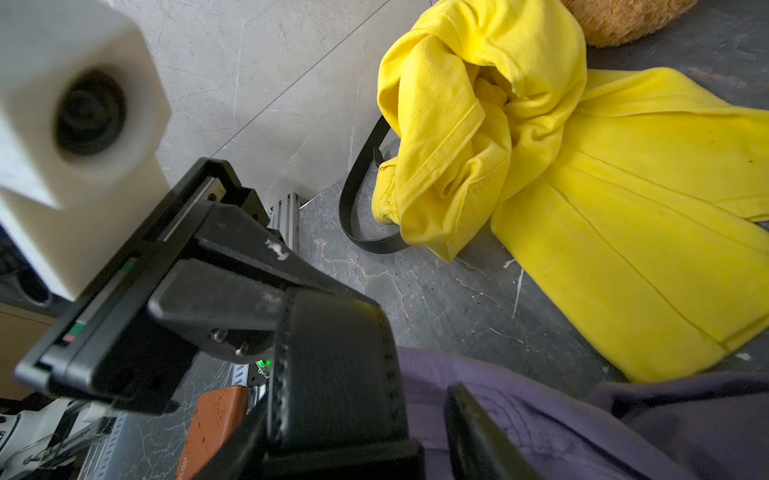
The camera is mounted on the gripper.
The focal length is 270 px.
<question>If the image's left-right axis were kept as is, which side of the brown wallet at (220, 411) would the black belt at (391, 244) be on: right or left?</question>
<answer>Right.</answer>
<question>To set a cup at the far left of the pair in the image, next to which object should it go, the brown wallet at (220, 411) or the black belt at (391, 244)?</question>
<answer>The brown wallet.</answer>
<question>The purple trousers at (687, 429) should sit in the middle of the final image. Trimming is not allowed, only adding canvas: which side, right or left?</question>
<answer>Right.</answer>
